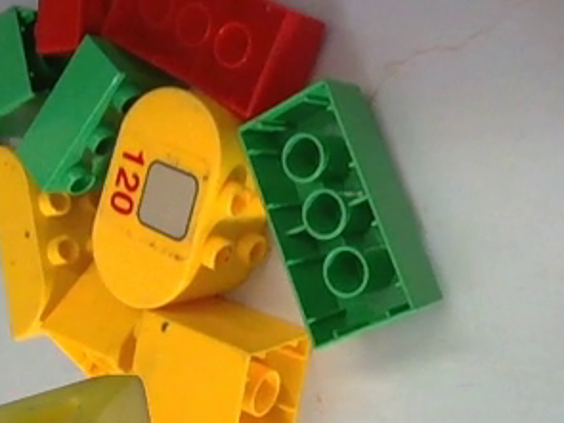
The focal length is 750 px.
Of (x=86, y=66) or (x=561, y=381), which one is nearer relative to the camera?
(x=561, y=381)

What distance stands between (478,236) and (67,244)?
0.429 ft

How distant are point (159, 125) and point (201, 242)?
3.5cm

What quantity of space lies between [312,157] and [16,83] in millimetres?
106

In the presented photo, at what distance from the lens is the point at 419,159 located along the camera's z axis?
20.3cm

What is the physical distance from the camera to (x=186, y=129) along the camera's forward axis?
0.21 meters

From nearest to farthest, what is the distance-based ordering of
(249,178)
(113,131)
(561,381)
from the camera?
(561,381)
(249,178)
(113,131)

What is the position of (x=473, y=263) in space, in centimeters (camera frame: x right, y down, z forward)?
(5.0, 1.4, 19.6)

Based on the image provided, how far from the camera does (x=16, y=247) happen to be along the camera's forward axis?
0.25 m

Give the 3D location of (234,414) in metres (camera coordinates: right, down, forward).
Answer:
(-0.012, 0.052, 0.201)

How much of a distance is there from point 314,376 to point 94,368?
0.234 ft

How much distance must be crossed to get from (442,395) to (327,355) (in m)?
0.04

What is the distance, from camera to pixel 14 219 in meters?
0.25

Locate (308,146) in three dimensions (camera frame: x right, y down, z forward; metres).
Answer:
(0.008, -0.018, 0.203)

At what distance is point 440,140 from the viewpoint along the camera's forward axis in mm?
200

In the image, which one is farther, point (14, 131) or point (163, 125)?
point (14, 131)

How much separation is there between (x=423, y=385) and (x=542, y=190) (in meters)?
0.06

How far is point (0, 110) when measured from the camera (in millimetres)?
252

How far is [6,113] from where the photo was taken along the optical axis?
253 mm

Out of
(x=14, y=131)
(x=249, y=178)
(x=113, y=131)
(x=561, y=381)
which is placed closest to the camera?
(x=561, y=381)

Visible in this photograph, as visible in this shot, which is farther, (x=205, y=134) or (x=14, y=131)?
(x=14, y=131)

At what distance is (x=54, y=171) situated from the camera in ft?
0.78

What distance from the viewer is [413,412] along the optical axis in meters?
0.21
